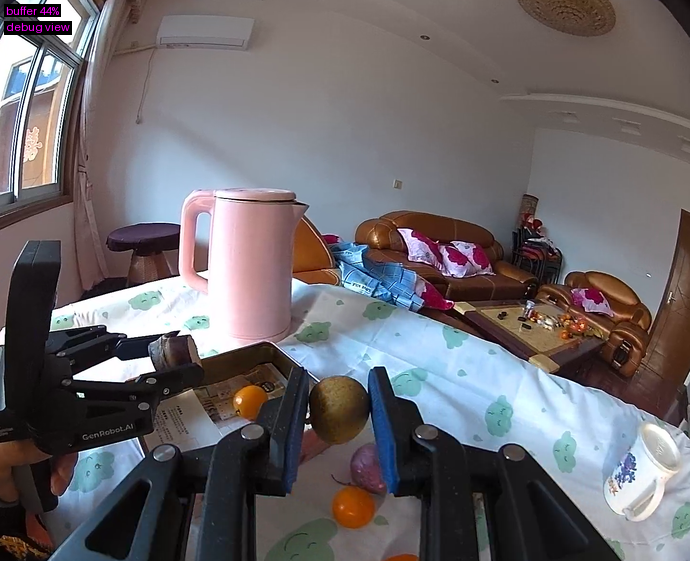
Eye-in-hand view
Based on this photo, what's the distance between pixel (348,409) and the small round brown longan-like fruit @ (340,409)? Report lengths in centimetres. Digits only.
0.3

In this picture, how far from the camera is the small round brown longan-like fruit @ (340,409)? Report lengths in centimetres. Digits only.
10.2

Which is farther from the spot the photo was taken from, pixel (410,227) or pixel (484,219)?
pixel (484,219)

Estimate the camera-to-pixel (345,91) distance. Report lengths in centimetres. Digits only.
235.3

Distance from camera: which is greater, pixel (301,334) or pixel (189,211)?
pixel (301,334)

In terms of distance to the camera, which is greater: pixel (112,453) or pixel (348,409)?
pixel (112,453)

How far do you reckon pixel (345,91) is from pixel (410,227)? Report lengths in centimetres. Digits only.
147.9

